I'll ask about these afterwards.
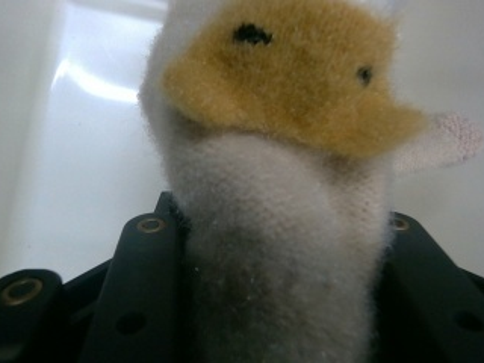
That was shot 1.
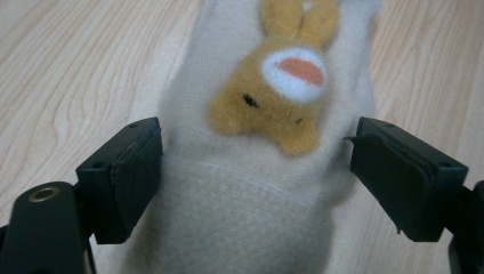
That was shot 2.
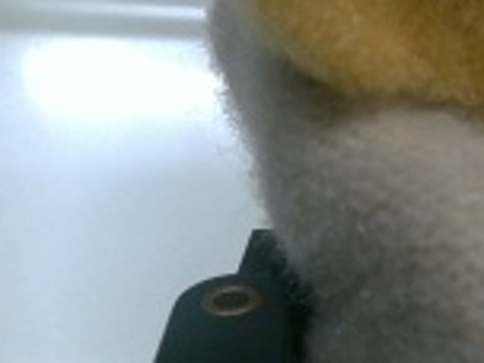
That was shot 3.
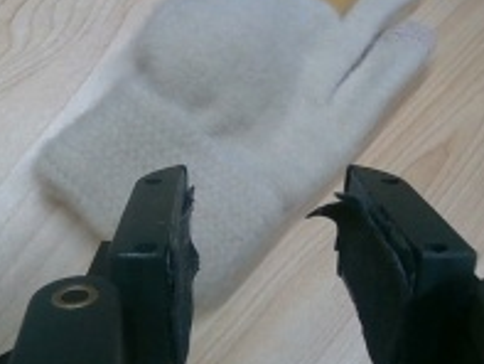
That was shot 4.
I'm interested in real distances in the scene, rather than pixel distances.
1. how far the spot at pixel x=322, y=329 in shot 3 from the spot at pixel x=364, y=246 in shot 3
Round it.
1 cm
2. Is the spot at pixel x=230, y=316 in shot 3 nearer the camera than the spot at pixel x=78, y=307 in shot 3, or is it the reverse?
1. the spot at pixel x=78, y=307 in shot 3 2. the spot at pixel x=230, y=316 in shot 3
2. the spot at pixel x=230, y=316 in shot 3
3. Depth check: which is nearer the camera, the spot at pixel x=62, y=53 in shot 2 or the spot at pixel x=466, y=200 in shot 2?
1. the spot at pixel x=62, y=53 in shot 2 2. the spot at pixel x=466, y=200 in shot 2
2. the spot at pixel x=466, y=200 in shot 2
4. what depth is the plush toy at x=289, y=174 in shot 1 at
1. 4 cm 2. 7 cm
2. 7 cm
